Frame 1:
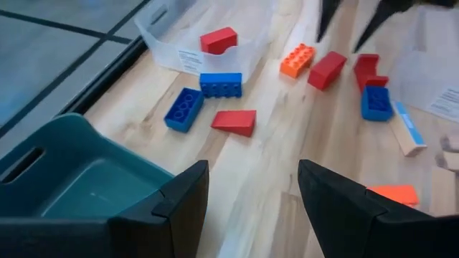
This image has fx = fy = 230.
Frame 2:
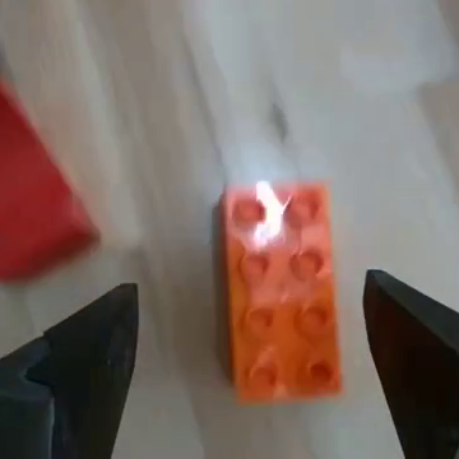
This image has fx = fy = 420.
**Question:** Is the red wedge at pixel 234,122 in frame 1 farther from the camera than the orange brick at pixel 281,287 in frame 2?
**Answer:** Yes.

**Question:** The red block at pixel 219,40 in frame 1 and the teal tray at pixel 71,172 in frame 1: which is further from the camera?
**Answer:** The red block.

